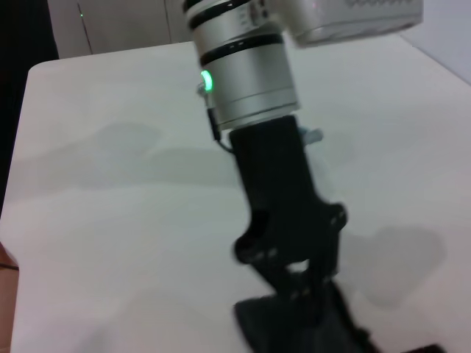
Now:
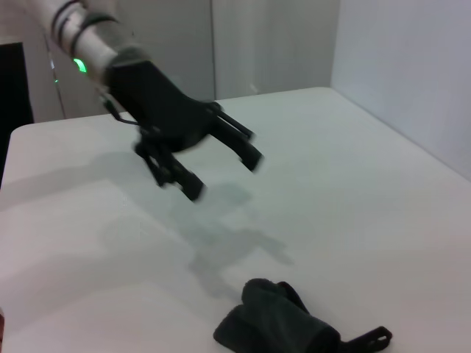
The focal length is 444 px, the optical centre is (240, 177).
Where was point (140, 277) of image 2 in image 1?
[159, 231]
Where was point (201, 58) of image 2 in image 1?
out of view
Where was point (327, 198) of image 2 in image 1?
[365, 147]
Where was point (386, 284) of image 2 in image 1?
[429, 246]
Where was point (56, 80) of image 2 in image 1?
[82, 12]
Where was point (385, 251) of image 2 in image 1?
[430, 208]
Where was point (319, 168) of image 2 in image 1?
[357, 111]
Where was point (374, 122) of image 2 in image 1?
[423, 59]
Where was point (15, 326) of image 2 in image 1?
[29, 280]
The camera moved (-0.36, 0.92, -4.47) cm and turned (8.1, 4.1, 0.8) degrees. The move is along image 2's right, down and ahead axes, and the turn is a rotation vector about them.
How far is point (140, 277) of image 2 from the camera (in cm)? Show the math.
In image 1: (159, 231)
Lens distortion: small
With the camera's turn undone = (159, 231) rotated by (-8.1, -4.1, -0.8) degrees = (124, 299)
Parallax in y = 299 − 277 = 22 px
Pixels from centre = 299 − 177 = 122 px
Depth = (focal length × move down − pixels from centre × move ahead) ÷ parallax = (444 × 0.92 − 122 × (-4.47)) ÷ 22 = (408.48 − (-545.34)) ÷ 22 = 953.82 ÷ 22 = 43.4 cm
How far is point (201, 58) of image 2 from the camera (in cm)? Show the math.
In image 1: out of view, so can't triangulate
Depth by eye ≈ 191.7 cm
